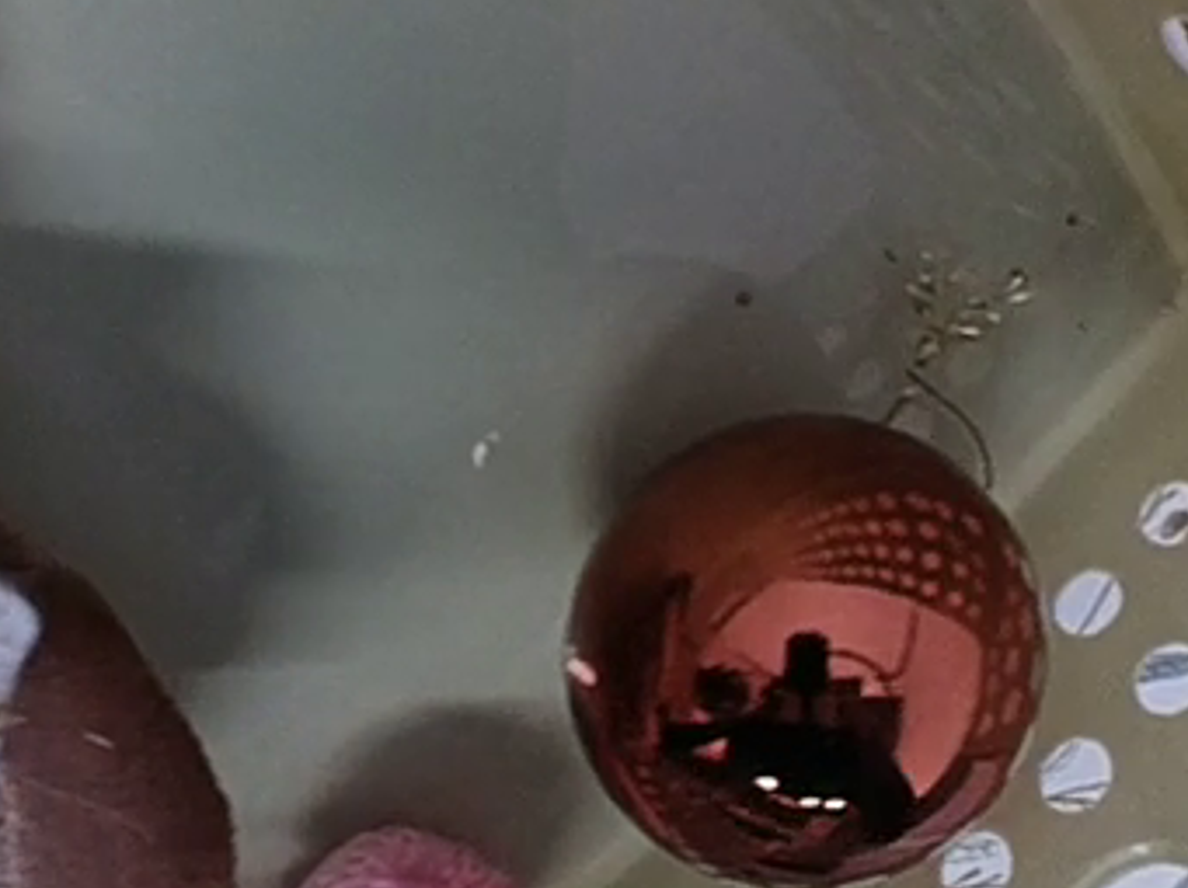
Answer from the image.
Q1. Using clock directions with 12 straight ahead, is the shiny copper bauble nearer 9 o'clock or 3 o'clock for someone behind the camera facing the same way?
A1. 3 o'clock

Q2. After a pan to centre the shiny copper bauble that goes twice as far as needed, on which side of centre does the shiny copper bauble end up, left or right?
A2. Left

